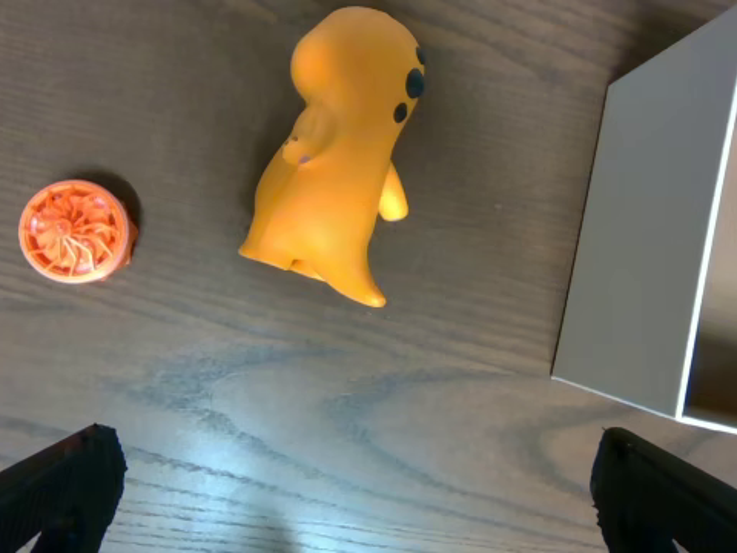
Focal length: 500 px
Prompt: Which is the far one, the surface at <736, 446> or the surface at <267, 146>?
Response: surface at <736, 446>

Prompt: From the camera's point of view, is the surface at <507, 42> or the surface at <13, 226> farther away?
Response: surface at <507, 42>

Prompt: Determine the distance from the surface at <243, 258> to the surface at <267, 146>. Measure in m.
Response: 0.065

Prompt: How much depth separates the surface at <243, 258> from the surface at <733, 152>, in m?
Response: 0.047

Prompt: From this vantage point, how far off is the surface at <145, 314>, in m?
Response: 0.270

